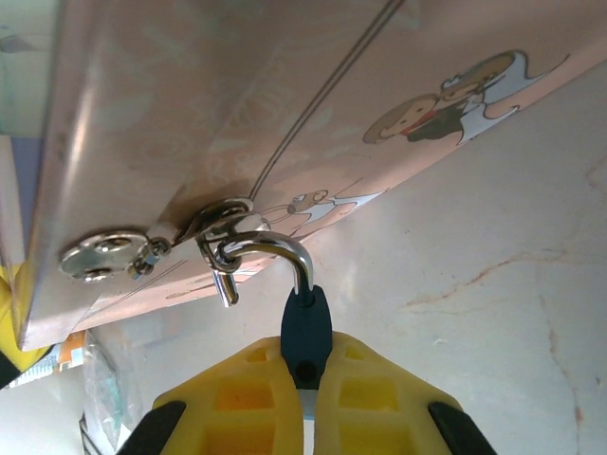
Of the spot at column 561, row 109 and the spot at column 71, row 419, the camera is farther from the spot at column 71, row 419.
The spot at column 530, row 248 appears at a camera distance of 8.3 cm.
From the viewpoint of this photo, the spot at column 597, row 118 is 7.1 cm away.
